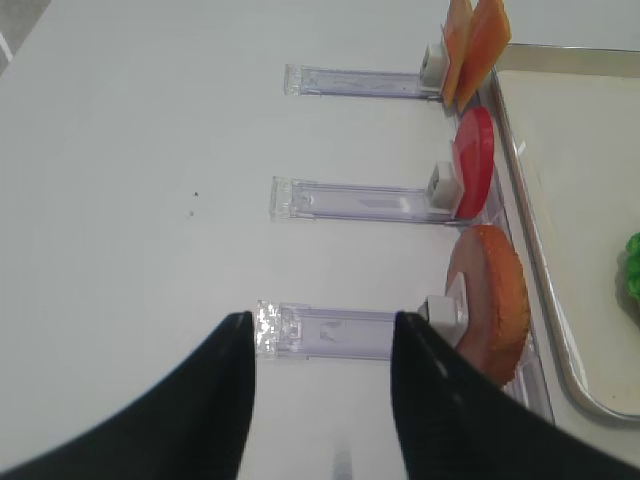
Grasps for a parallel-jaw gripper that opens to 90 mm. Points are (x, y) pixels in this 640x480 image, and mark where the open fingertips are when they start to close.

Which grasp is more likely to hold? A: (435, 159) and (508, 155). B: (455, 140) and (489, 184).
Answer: A

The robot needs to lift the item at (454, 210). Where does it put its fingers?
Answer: [[443, 147], [501, 175]]

